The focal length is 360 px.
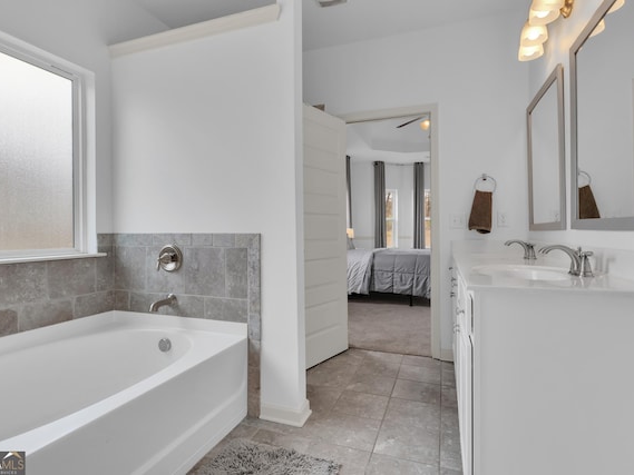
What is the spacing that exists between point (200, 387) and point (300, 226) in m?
0.98

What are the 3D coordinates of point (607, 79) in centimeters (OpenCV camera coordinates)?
(122, -67, 154)

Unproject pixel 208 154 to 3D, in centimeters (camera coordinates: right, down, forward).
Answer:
(-66, -51, 219)

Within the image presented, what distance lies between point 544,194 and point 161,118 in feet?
8.30

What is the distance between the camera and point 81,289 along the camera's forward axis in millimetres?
2223

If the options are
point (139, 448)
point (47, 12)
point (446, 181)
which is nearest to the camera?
point (139, 448)

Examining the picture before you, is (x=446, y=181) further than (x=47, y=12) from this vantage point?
Yes

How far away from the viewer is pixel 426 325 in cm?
393

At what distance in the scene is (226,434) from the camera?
187 cm

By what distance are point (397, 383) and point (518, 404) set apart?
142 cm

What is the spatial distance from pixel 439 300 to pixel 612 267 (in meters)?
1.61

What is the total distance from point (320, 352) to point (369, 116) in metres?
2.04

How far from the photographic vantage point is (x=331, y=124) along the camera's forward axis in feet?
9.83

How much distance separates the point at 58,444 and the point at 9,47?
2.06m

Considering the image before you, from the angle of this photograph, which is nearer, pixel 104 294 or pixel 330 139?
pixel 104 294

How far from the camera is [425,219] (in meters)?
7.92

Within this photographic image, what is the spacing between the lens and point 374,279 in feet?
16.5

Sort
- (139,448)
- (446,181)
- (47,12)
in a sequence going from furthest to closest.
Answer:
(446,181) → (47,12) → (139,448)

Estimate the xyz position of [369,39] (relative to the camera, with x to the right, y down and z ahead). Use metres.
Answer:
(0.45, -1.72, 3.15)

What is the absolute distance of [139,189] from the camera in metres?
2.36

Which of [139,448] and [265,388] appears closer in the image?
[139,448]

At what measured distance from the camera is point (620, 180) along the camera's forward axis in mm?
1449

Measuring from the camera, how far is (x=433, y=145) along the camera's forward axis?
9.80ft
